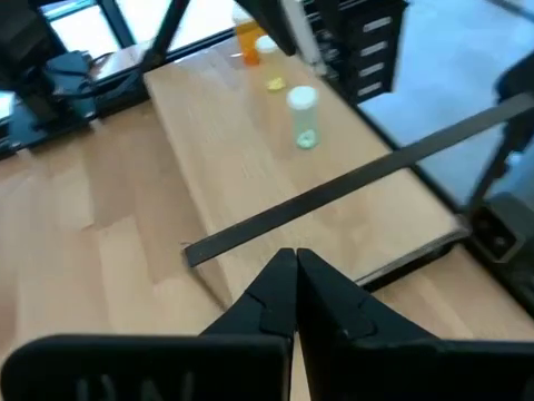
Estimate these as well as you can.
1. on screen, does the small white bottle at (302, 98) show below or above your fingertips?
above
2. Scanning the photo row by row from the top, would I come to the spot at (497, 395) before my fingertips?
no
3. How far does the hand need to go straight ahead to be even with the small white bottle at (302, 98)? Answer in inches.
10.0 in
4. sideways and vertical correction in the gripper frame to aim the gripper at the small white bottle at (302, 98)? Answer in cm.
right by 2.6 cm, up by 3.3 cm
